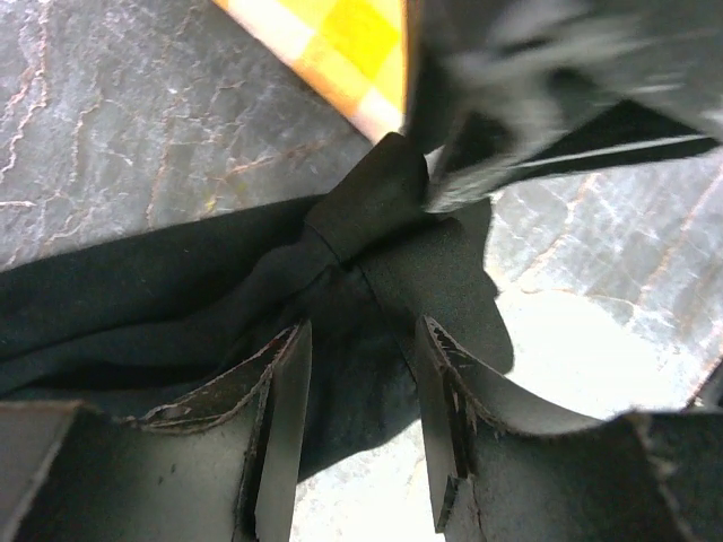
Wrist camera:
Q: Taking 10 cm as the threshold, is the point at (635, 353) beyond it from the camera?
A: Yes.
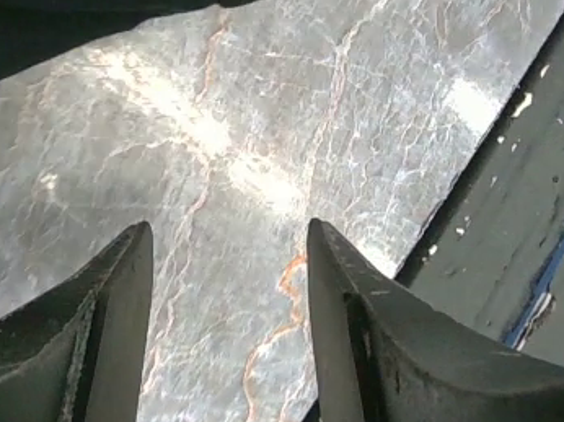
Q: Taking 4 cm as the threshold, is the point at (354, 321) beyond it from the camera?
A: Yes.
